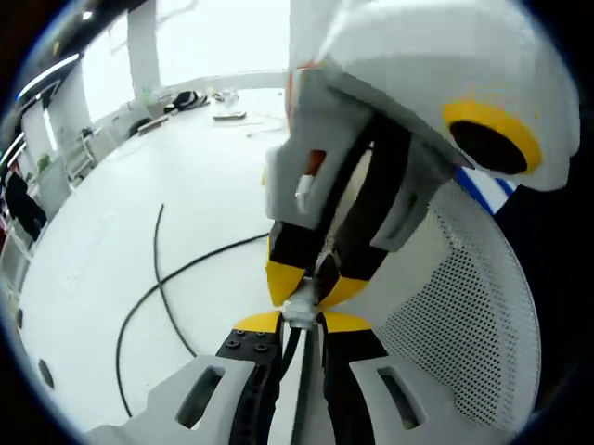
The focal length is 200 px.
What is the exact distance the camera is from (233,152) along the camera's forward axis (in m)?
0.571

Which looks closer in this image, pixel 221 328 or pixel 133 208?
pixel 221 328

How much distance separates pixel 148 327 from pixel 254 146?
578 mm

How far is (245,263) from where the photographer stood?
315 mm

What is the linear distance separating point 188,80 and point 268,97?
1.562 meters

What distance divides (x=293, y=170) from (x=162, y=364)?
0.324 m

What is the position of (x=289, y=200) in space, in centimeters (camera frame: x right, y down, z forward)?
(-0.4, -0.9, 7.6)

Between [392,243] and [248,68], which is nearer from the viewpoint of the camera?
[392,243]

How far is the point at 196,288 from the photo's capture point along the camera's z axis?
274mm

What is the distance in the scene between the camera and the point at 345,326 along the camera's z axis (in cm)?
8.4

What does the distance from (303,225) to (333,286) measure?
1.77 inches

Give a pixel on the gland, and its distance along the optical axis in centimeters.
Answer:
(302, 306), 10.2 centimeters

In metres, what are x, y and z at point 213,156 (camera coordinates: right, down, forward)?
(-0.276, -0.214, 0.558)

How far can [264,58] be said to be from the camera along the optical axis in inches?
61.37

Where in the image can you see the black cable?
(291, 346)

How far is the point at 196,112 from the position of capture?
973mm

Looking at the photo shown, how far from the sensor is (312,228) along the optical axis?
83 millimetres

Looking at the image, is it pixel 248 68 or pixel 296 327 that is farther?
pixel 248 68

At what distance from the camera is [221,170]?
19.75 inches
